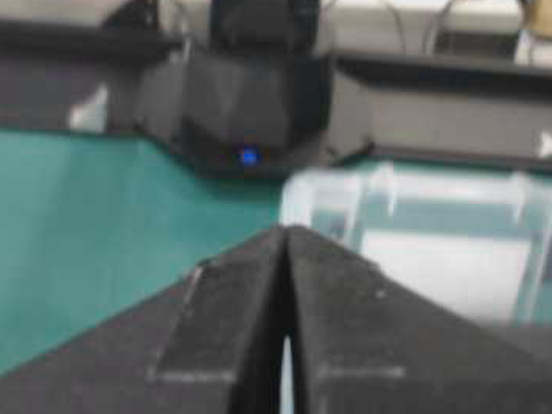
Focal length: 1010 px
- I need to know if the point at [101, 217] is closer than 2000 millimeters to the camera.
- yes
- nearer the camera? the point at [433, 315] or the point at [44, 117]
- the point at [433, 315]
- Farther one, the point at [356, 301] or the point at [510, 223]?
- the point at [510, 223]
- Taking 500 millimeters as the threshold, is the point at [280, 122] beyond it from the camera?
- yes
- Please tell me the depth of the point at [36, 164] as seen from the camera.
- 769 millimeters
